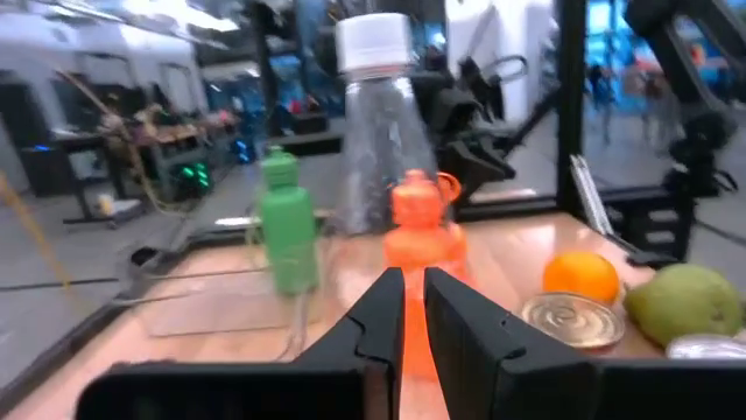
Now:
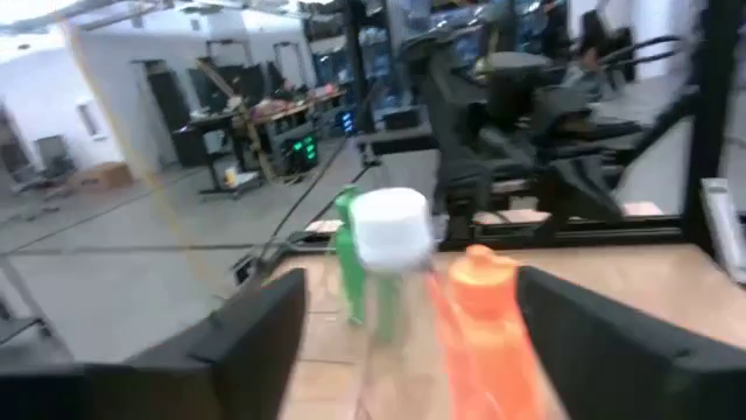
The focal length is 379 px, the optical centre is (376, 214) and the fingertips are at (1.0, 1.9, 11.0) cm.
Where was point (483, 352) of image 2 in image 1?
[423, 249]
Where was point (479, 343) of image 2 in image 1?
[420, 244]
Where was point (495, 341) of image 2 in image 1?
[431, 241]
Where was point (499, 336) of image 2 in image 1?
[434, 238]
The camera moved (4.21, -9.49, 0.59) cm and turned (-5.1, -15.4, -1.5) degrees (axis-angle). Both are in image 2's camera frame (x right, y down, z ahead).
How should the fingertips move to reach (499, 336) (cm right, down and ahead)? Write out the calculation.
Same point in image 1: (434, 238)
Lens distortion: small
Corrected for the turn = (434, 238) rotated by (5.1, 15.4, 1.5) degrees = (545, 208)
Shift in y = 208 - 336 = -128 px
Pixels from centre = 208 - 214 = -6 px
Depth = (focal length · move down - pixels from centre · move ahead) / shift = (379 · (-9.49) - (-6) · 0.59) / (-128) = (-3596.71 - (-3.54)) / (-128) = -3593.17 / (-128) = 28.1 cm
Right of the camera = (x - centre x) · depth / focal length = (499 - 376) · 28.1 / 379 = 9.1 cm
Down from the camera = (y - centre y) · depth / focal length = (336 - 214) · 28.1 / 379 = 9.0 cm
From the fingertips = (right, down, depth) - fingertips = (9.1, 9.0, 28.1) - (1.0, 1.9, 11.0) = (8.1, 7.1, 17.1) cm
Is that point where the fingertips would close? no
